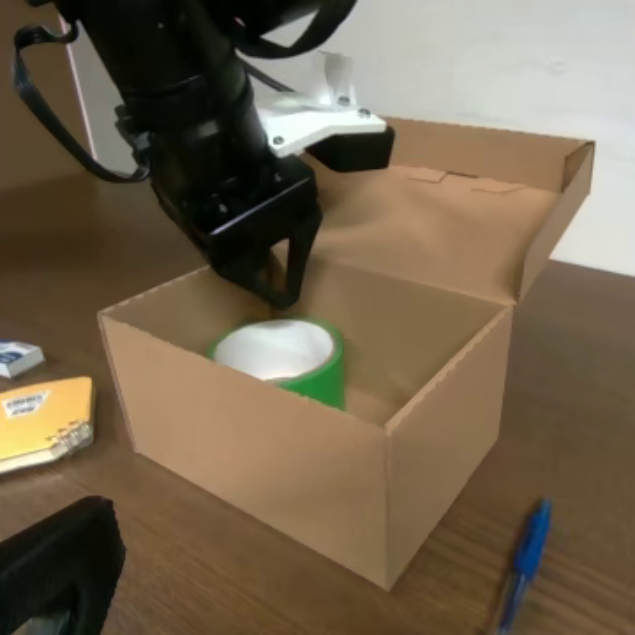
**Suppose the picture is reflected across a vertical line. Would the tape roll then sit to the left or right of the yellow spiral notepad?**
left

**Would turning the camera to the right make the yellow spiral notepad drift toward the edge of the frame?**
yes

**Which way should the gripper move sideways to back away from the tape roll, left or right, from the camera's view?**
right

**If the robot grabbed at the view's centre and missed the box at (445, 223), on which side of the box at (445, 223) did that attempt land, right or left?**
left

